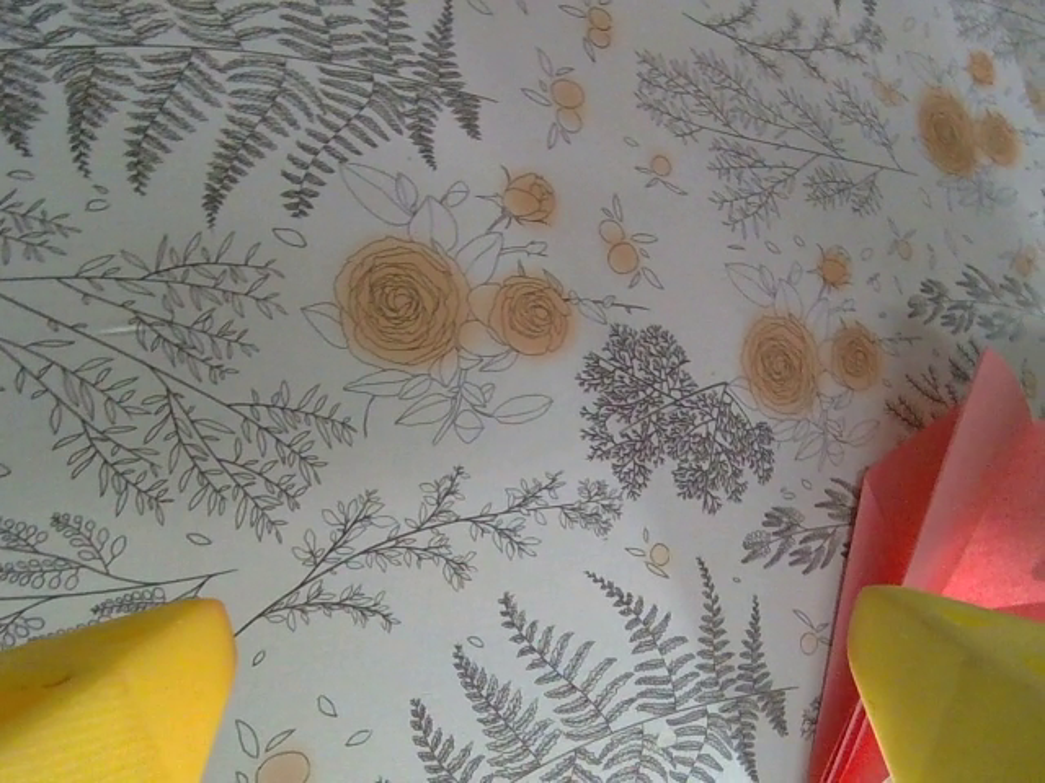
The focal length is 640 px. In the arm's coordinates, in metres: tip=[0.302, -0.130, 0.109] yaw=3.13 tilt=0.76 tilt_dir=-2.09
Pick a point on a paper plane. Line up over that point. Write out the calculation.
Paper plane: at (964, 488)
Going straight down, the gripper lands at: (398, 576)
Gap right in the picture: about 0.218 m
Gap up in the picture: about 0.025 m
Picture right, in the arm's axes = (cos(yaw), sin(yaw)) = (cos(3.13), sin(3.13)) = (-1.000, 0.012)
Picture up, in the arm's axes = (-sin(yaw), cos(yaw)) = (-0.012, -1.000)
Move = gap right * picture right + gap up * picture up = 0.218 * (-1.000, 0.012) + 0.025 * (-0.012, -1.000) = (-0.218, -0.022) m
Target = tip + move = (0.302, -0.130) + (-0.218, -0.022) = (0.084, -0.152) m
Distance to move = sqrt((-0.218)^2 + (-0.022)^2) = 0.219 m
Lined up already (within 0.02 m)? 0.219 >= 0.02, so no
